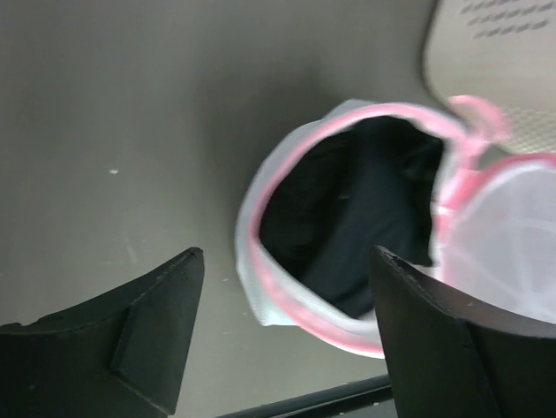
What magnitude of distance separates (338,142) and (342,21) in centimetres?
12.8

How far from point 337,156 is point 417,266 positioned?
0.097 meters

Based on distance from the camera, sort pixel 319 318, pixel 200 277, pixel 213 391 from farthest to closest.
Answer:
pixel 213 391
pixel 319 318
pixel 200 277

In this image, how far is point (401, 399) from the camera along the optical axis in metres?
0.106

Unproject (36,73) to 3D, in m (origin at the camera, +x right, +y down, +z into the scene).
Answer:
(-0.135, -0.076, 0.193)

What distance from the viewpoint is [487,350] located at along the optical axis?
0.060 metres

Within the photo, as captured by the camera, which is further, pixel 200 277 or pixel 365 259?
pixel 365 259

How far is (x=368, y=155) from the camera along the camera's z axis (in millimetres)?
188

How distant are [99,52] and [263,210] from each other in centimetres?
13.6

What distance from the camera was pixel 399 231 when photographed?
0.693ft

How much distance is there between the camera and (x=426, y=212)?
21.6 cm

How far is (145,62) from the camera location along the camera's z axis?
21.4cm

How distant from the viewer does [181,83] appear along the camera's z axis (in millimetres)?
226

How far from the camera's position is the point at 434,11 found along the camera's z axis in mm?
293

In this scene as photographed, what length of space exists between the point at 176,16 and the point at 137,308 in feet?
0.641

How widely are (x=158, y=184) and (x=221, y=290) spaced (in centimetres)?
10.2

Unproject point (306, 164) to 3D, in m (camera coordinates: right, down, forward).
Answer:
(0.016, -0.024, 0.191)

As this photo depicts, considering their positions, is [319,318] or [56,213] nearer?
[319,318]

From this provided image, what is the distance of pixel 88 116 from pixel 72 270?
0.338ft

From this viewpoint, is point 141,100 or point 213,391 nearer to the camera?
point 141,100

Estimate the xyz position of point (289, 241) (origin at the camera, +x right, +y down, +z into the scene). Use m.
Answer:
(0.007, 0.018, 0.191)

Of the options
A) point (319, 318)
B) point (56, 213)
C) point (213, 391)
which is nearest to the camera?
point (319, 318)

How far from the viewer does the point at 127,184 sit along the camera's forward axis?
0.230m
